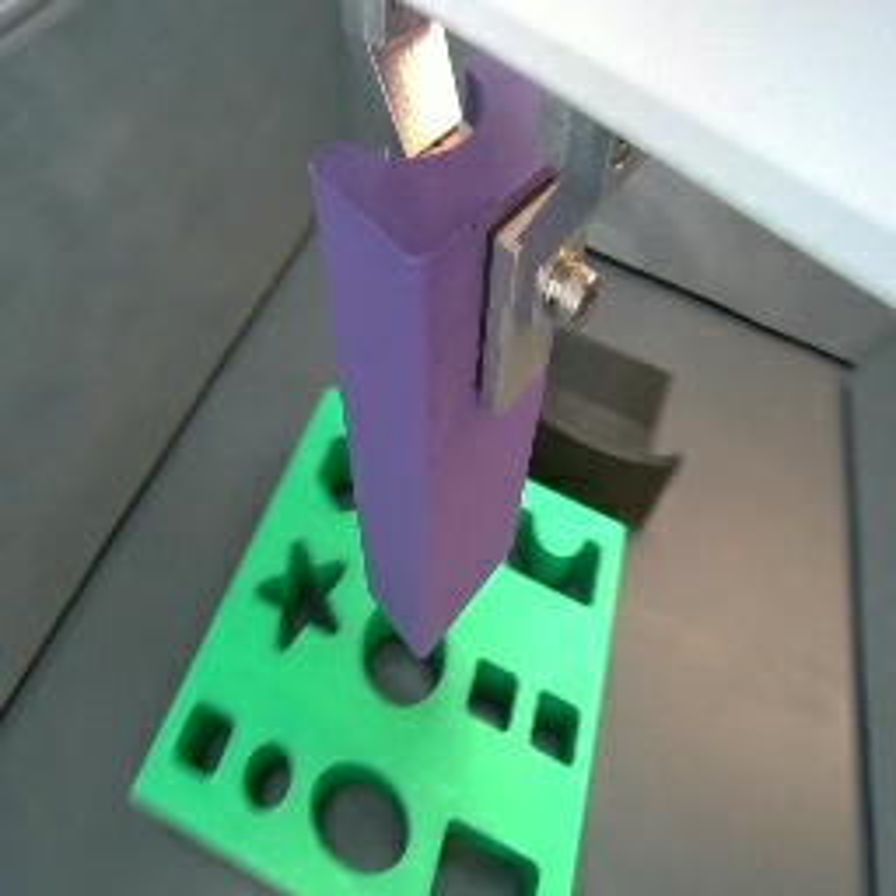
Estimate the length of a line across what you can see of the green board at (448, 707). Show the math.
True size ≈ 22.5 cm
Opposite edges: (225, 602), (586, 772)
Size in the image = sqrt((586 - 225)^2 + (772 - 602)^2) = 399 px
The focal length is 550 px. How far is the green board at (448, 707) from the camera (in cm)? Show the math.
Distance = focal length * true size / size in the image = 550 * 22.5 / 399 = 31.0 cm
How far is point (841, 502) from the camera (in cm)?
46.5
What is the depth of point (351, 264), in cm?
13.1
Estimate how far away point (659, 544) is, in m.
0.433
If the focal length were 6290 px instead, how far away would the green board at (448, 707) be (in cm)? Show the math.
Distance = focal length * true size / size in the image = 6290 * 22.5 / 399 = 354.7 cm
